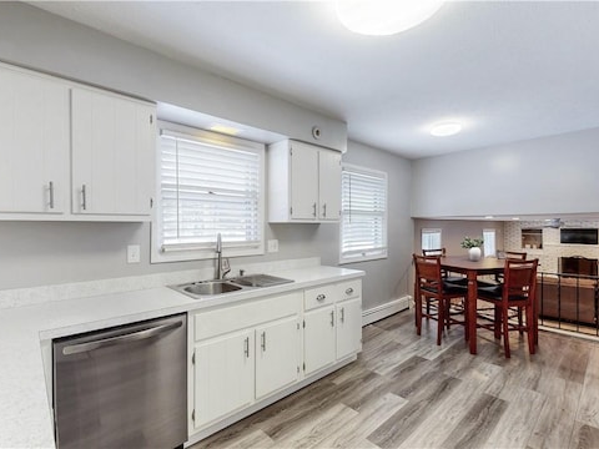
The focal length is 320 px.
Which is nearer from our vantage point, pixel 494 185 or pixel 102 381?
pixel 102 381

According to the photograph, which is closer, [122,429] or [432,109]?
[122,429]

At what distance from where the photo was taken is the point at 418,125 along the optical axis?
3.38 metres

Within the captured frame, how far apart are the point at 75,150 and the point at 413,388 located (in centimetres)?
289

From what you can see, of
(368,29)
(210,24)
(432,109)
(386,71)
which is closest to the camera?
(368,29)

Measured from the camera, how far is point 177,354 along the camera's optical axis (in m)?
1.80

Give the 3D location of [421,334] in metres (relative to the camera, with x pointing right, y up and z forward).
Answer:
(1.43, -1.30, 3.73)

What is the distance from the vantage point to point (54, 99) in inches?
65.4

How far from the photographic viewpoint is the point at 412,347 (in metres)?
3.39

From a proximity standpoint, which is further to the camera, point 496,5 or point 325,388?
point 325,388

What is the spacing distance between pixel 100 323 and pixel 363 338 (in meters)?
2.83

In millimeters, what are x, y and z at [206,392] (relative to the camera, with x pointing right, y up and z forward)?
(-563, -1018, 1928)

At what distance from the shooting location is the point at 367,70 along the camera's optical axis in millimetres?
2229

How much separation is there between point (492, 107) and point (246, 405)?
321 cm

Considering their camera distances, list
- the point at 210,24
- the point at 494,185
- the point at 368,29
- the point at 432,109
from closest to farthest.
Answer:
the point at 368,29 < the point at 210,24 < the point at 432,109 < the point at 494,185

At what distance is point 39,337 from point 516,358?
3773 mm

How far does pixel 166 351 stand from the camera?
5.75 feet

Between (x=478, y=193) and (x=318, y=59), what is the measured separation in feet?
10.8

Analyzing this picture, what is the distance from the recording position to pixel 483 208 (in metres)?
4.27

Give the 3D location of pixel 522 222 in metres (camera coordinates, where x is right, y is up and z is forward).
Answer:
(5.48, 0.04, 7.79)

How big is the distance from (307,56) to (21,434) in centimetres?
215

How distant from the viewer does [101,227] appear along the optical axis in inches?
80.3

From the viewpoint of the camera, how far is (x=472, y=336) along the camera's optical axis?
3.21m
